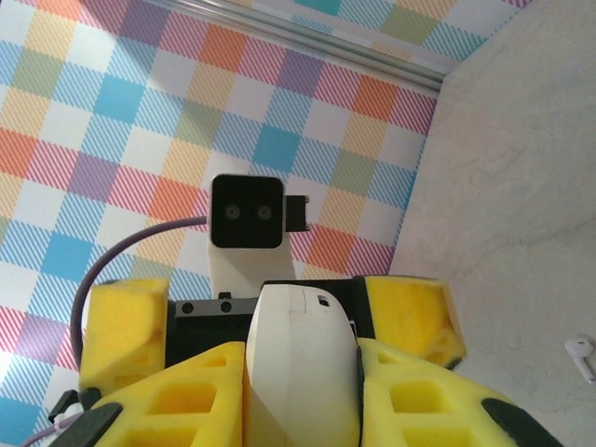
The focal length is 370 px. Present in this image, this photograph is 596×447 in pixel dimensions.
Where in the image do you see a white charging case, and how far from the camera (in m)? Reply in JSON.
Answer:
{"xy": [303, 326], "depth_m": 0.076}

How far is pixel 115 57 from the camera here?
77.5 centimetres

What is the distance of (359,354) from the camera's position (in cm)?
8.0

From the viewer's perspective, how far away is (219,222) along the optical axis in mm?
198

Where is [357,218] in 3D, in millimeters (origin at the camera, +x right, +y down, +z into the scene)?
(138, -14, 797)

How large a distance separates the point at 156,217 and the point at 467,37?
27.19 inches

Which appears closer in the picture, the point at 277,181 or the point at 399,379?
the point at 399,379

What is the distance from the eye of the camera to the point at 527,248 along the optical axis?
14.63 inches

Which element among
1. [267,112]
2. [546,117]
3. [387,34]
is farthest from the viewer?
[267,112]

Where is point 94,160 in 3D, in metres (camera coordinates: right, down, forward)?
(-0.420, -0.135, 0.766)

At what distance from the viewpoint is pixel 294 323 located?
0.249 ft

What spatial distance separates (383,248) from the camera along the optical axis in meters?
0.799

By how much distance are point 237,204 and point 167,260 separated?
0.620 m

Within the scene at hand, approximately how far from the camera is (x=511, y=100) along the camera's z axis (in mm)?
481

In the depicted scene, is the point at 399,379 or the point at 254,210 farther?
the point at 254,210

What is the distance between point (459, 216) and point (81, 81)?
0.787m

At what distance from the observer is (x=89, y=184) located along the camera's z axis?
764mm

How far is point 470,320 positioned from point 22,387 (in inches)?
33.64
